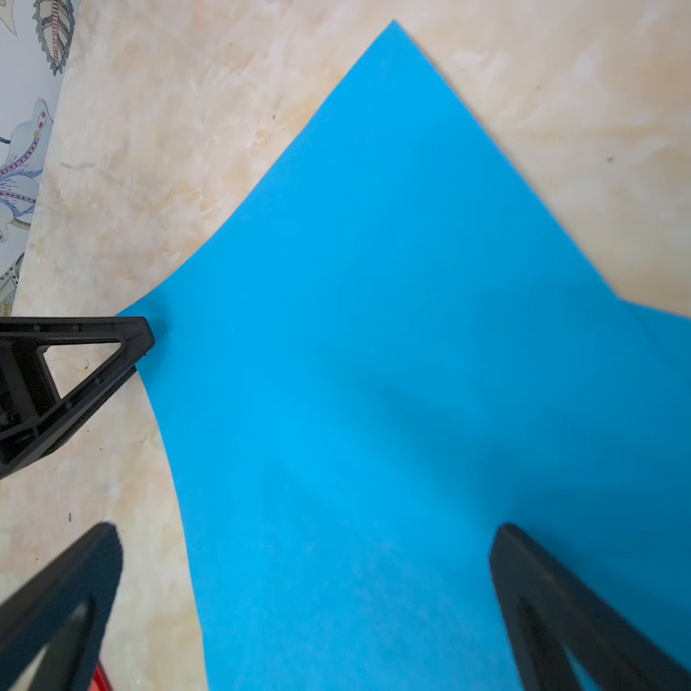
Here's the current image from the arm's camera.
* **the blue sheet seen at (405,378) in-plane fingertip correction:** Right: 2.9 centimeters, up: 2.4 centimeters.
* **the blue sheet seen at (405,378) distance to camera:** 11.8 centimeters.
